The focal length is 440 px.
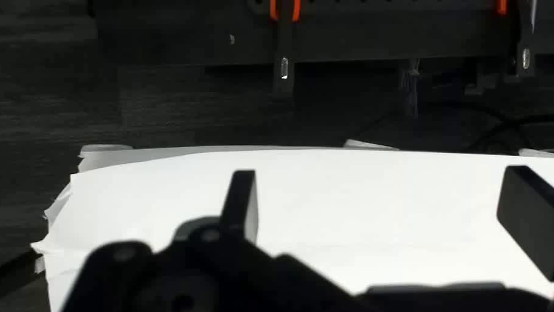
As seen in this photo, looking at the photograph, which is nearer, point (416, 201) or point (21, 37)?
point (416, 201)

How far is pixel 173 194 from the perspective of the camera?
52.9 cm

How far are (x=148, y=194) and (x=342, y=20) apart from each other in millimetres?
323

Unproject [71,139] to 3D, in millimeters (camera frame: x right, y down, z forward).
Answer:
(-630, -49, 1442)

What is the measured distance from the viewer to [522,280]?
0.50m

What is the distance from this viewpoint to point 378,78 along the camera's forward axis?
135.8 centimetres

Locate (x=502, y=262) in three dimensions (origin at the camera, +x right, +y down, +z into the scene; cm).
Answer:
(26.9, 12.7, 50.4)

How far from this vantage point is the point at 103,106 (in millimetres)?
1430

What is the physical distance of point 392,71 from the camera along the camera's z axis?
1352 mm

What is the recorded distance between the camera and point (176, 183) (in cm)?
52.9

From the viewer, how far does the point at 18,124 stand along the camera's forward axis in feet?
4.76

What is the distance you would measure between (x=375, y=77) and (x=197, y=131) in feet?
1.90

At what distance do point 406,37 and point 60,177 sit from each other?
1237mm

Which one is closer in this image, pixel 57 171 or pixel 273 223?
pixel 273 223

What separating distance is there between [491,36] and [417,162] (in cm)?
20.5

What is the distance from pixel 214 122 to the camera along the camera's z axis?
1.41 metres

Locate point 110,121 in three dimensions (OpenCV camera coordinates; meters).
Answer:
(-0.508, -0.105, 1.430)

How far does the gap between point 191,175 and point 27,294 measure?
1.31m

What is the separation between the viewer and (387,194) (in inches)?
20.28

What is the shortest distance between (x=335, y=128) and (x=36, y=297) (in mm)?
1128

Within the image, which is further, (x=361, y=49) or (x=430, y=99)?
(x=430, y=99)
